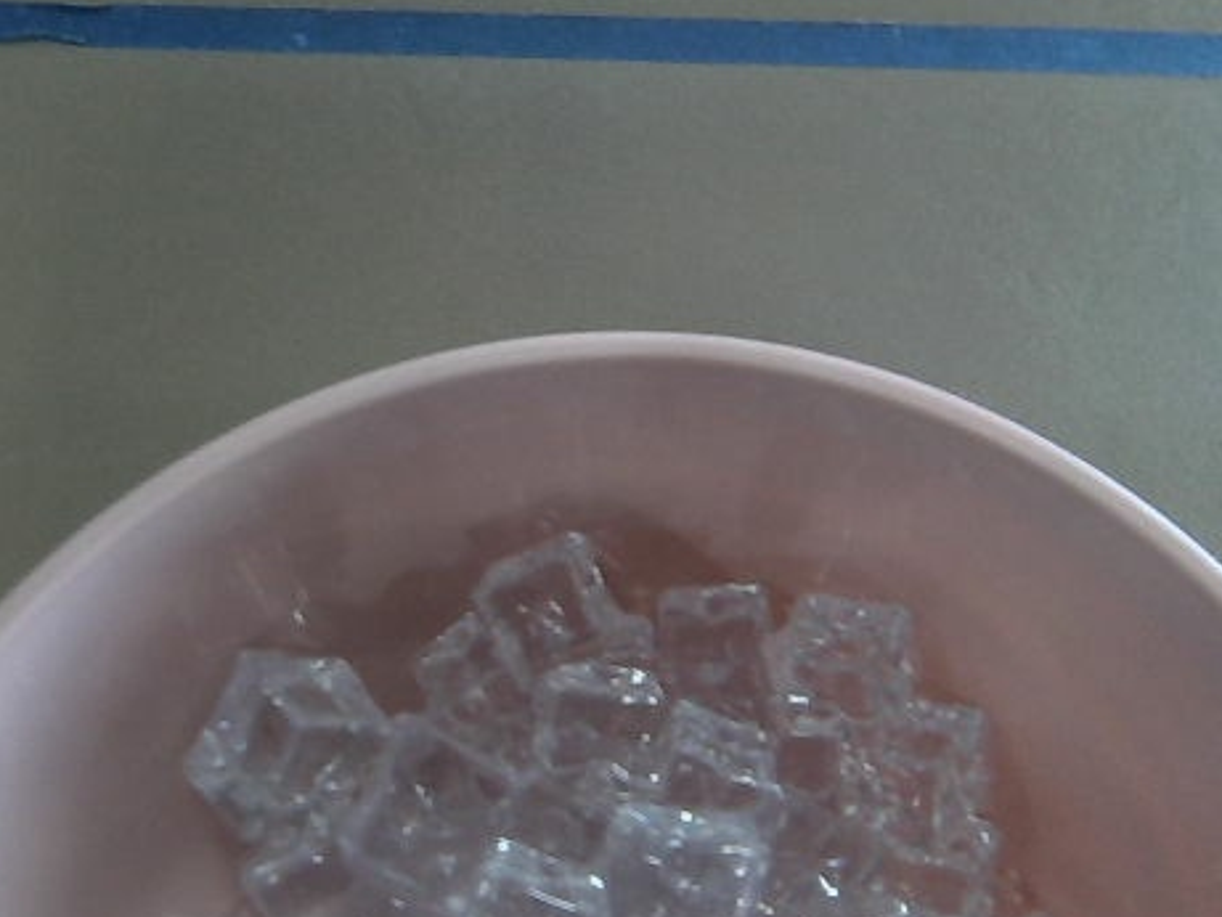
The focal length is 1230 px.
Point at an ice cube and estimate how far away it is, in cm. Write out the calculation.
Location: (284, 746)
Opposite edges: (241, 836), (330, 659)
Size in pixels = √((330 - 241)² + (836 - 659)²) = 198 px
True size ≈ 3.2 cm
Distance from the camera = focal length × true size / size in pixels = 1230 × 3.2 / 198 = 19.9 cm
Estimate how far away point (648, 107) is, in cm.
26.4
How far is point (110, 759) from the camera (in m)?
0.183
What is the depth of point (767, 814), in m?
0.196
